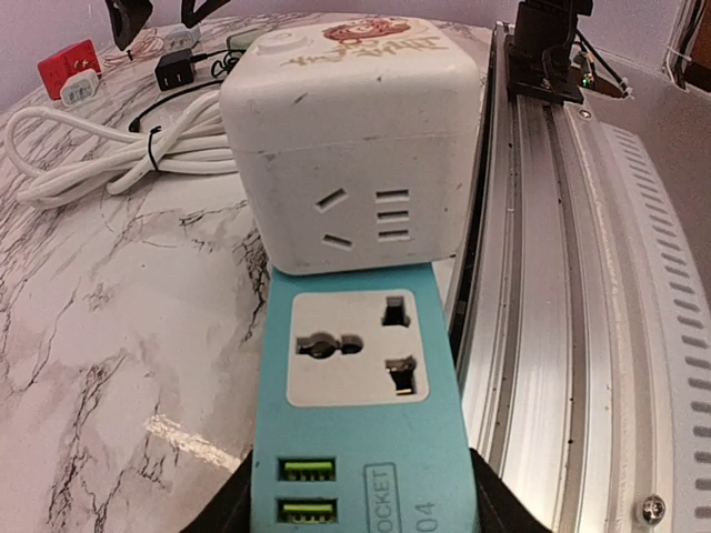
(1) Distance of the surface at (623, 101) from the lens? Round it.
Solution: ~28 cm.
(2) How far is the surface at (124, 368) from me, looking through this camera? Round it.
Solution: ~12 cm.
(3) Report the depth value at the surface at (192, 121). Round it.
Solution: ~18 cm.
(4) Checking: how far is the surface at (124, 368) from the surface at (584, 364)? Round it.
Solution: ~17 cm.
